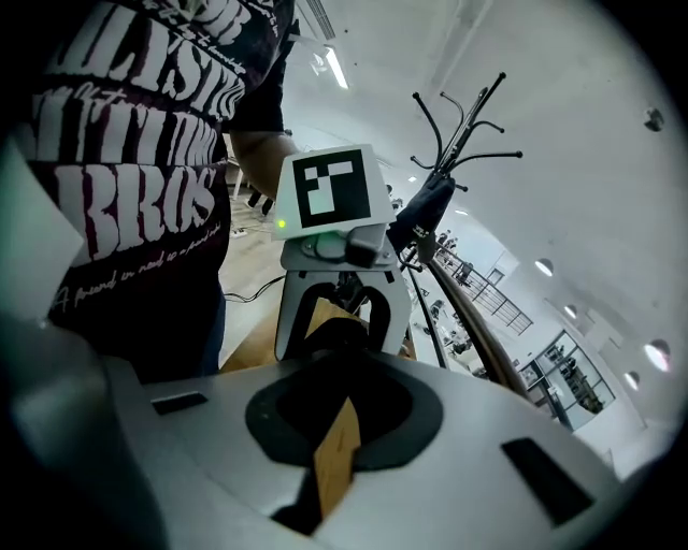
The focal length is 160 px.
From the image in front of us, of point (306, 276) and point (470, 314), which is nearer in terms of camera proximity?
point (306, 276)

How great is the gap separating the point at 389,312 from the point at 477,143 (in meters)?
4.250

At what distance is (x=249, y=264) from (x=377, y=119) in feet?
13.848

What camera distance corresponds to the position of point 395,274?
0.450 feet

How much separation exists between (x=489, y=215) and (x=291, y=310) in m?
5.232

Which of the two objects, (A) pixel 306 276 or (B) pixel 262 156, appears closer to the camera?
(A) pixel 306 276

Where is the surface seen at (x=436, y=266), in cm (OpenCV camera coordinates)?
(57.6, -0.8, 97.1)

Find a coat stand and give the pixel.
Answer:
[461, 117]

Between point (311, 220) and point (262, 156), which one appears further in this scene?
point (262, 156)

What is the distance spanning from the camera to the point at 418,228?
46.3 centimetres

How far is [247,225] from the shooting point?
2338 millimetres

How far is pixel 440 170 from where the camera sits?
432 mm

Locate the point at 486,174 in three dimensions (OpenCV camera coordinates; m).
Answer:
(3.084, -2.092, 2.635)

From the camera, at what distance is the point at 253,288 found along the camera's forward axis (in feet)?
4.743

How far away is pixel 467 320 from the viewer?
0.540m

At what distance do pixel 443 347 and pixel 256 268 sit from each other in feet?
6.078

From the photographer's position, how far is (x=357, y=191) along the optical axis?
10.6 centimetres

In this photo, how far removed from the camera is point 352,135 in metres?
3.618
